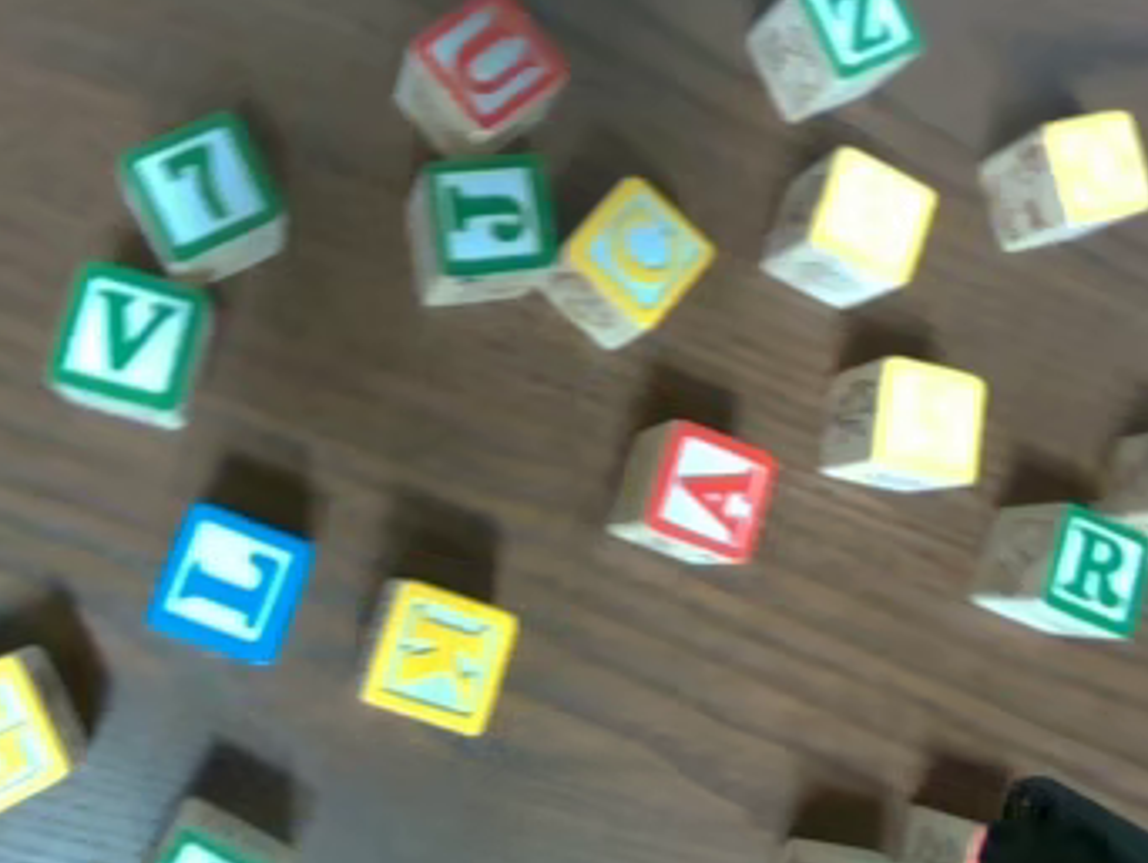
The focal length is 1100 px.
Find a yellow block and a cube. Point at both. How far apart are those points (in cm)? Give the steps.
Yellow block: at (438, 663), depth ≈ 25.8 cm
Cube: at (834, 38), depth ≈ 29.6 cm
Difference across the image ≈ 19.5 cm
Depth difference = 29.6 - 25.8 = 3.8 cm
Total distance = √(difference across the image² + depth difference²) = √(19.5² + 3.8²) = 19.9 cm
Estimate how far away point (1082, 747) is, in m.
0.323
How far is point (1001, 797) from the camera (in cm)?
31.6
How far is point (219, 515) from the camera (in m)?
0.252
